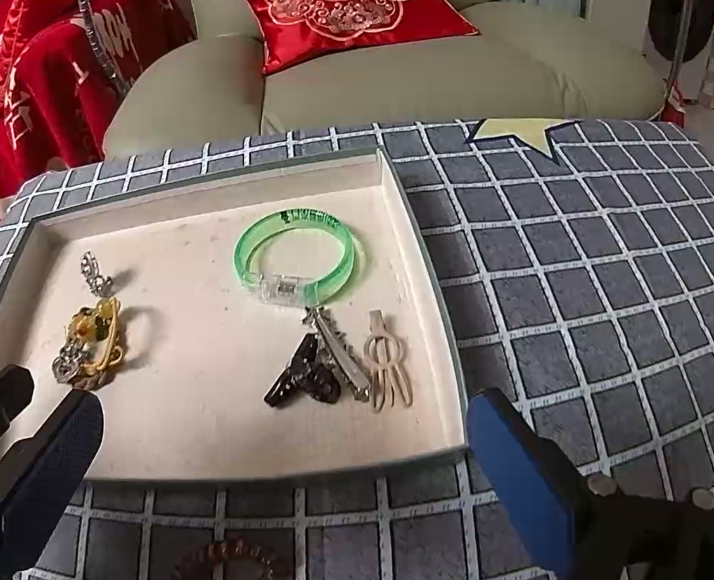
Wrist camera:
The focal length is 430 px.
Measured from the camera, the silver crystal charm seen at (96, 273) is 25.4cm away.
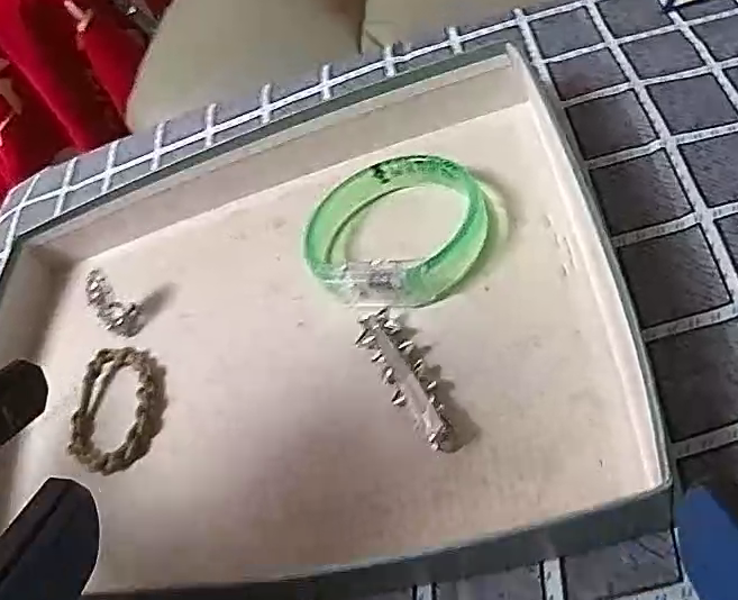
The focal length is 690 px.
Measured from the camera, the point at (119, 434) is 28.0cm away.
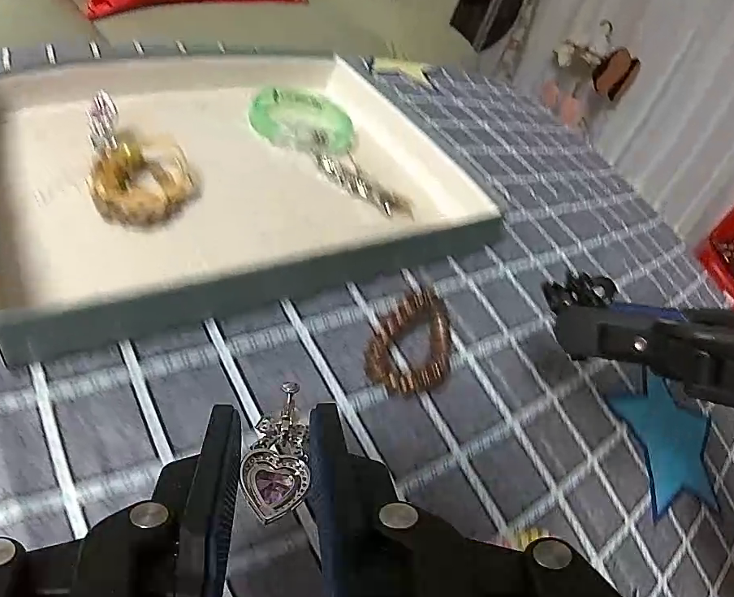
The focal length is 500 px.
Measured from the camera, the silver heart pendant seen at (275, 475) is 12.6cm away.
